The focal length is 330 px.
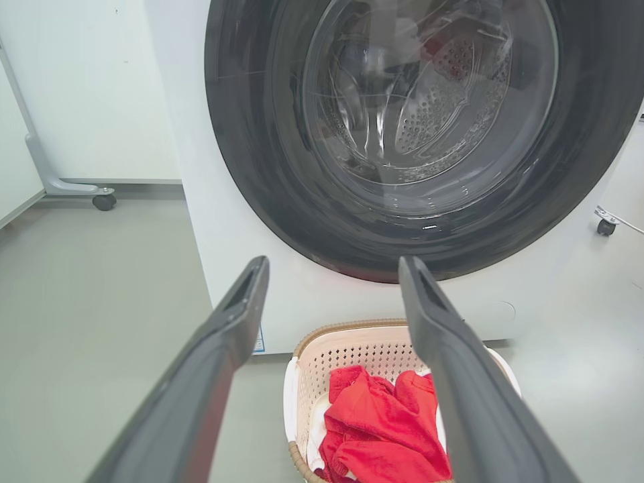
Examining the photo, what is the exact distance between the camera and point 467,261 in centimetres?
46.8

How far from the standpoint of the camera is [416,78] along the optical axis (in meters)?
0.398

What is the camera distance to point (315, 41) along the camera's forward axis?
1.104ft

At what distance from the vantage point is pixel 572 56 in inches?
14.14

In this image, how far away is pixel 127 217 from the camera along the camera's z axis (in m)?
1.113

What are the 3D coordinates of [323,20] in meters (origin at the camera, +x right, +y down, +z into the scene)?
(0.002, -0.217, 0.325)

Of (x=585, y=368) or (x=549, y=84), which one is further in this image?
(x=585, y=368)

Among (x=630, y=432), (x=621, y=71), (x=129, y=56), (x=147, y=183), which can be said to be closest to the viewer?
(x=621, y=71)

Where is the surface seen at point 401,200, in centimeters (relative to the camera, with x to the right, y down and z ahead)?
(11.0, -5.6, 45.3)

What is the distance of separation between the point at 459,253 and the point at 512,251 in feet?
0.275

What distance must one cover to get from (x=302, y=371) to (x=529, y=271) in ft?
1.347

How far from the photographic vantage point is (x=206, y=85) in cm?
35.3

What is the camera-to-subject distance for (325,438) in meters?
0.465

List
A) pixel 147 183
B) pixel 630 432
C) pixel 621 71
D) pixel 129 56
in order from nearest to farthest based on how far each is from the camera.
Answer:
1. pixel 621 71
2. pixel 630 432
3. pixel 129 56
4. pixel 147 183

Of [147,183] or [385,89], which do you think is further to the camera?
[147,183]

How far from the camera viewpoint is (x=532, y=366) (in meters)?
0.606

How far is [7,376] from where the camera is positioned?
57.7cm

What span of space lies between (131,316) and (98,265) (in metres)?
0.248

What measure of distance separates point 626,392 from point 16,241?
1.553 m

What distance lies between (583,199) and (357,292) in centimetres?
34.8

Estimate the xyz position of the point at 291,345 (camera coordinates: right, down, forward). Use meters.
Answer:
(-0.056, 0.194, 0.599)

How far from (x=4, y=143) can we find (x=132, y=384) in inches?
39.12

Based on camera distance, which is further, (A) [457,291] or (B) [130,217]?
(B) [130,217]
